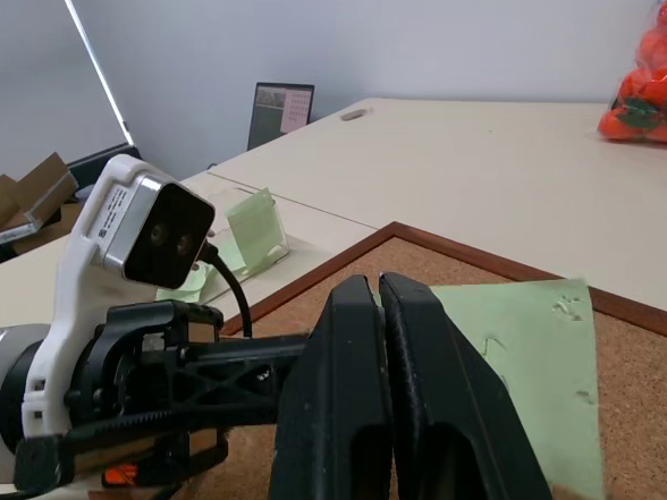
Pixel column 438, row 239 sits 14.4 inches from the camera.
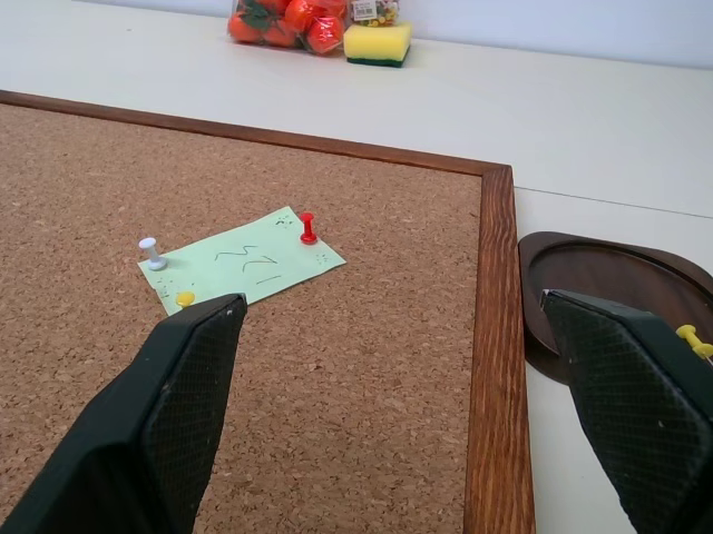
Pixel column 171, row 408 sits 2.5 inches from the camera.
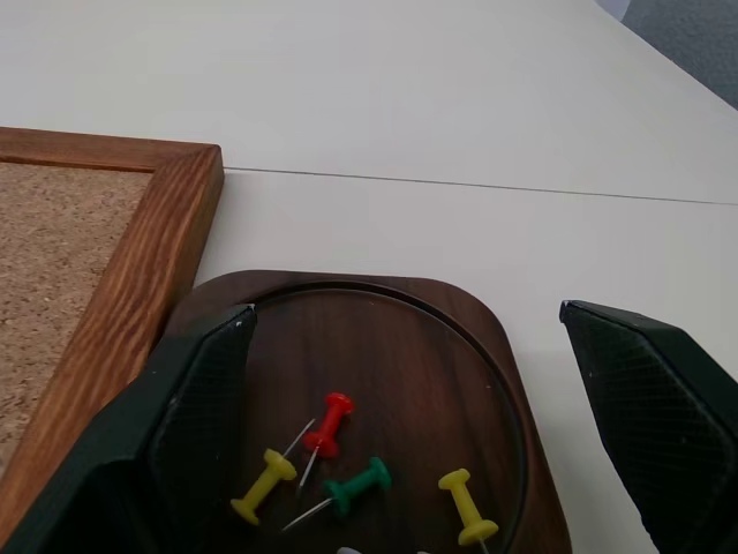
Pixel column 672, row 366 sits 2.7 inches from the camera.
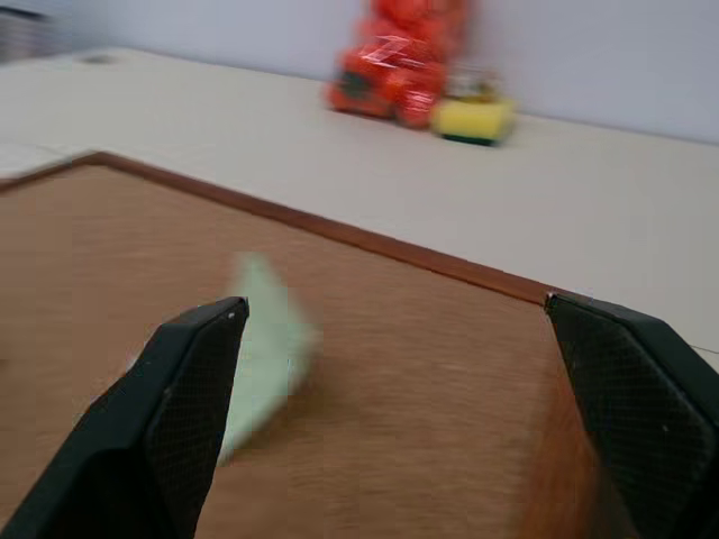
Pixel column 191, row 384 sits 2.7 inches from the camera.
